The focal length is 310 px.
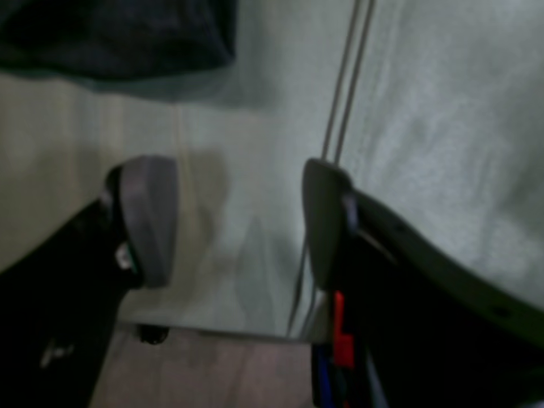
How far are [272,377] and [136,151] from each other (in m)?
1.03

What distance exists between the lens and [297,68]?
15.3 cm

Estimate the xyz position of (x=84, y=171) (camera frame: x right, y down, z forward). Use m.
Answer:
(-0.101, -0.018, 0.158)

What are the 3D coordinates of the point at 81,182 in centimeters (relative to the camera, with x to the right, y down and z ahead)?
(-10.4, -1.2, 15.9)

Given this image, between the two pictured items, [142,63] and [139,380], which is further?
[139,380]

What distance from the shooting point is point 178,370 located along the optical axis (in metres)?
0.97

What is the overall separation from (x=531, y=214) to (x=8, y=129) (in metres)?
0.28

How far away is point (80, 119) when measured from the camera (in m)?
0.15

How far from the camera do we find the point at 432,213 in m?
0.17

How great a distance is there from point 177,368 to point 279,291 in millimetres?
982

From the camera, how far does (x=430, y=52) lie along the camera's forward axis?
0.15 m

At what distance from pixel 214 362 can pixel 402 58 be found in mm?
1038

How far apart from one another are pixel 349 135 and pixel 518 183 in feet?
0.29

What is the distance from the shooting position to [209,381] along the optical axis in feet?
3.24

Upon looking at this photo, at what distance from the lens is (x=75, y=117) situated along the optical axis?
152 mm

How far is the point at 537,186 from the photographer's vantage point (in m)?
0.17

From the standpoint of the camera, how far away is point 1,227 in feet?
0.53

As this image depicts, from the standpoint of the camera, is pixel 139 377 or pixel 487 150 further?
pixel 139 377

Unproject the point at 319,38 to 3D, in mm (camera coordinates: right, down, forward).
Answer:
(22, -79, 151)

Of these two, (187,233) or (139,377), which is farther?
(139,377)

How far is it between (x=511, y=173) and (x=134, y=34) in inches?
7.76
